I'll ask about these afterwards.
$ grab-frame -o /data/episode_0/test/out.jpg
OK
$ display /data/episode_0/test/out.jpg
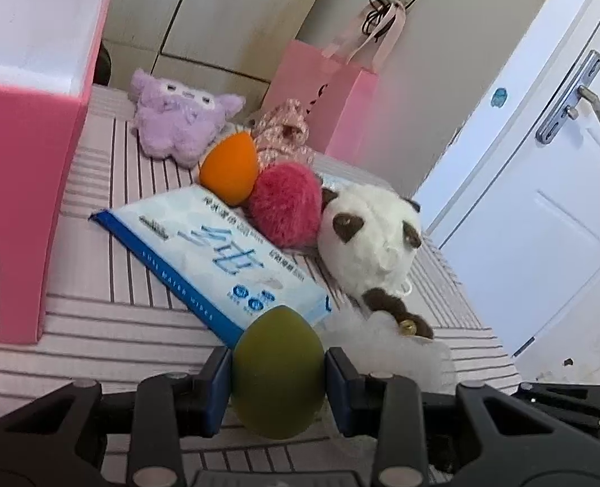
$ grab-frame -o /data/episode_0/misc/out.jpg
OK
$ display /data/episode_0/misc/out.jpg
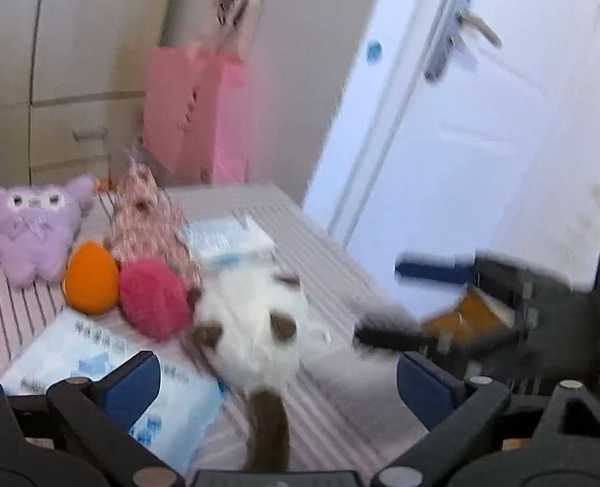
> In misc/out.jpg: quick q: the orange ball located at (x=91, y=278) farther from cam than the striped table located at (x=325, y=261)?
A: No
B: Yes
A: No
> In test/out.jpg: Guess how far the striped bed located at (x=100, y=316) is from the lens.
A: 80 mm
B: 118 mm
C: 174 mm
C: 174 mm
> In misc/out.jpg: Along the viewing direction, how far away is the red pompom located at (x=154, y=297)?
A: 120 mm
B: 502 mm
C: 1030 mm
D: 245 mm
D: 245 mm
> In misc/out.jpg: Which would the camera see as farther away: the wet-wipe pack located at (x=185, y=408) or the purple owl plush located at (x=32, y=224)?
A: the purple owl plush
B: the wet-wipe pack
A: the purple owl plush
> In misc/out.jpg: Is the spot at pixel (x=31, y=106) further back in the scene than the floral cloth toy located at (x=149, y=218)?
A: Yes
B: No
A: Yes
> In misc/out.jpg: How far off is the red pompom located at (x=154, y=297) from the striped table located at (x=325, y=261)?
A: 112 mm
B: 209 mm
B: 209 mm
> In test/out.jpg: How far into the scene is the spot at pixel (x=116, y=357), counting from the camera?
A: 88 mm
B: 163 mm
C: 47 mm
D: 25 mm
B: 163 mm
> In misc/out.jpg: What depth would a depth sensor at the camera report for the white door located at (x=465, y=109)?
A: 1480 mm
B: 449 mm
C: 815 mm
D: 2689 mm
C: 815 mm
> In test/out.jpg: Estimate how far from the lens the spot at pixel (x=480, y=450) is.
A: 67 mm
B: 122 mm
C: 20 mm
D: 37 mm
A: 67 mm
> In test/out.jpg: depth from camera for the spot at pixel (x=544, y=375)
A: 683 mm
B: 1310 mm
B: 1310 mm
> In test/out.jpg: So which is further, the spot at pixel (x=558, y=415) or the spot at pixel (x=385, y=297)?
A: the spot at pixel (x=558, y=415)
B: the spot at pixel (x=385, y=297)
B: the spot at pixel (x=385, y=297)
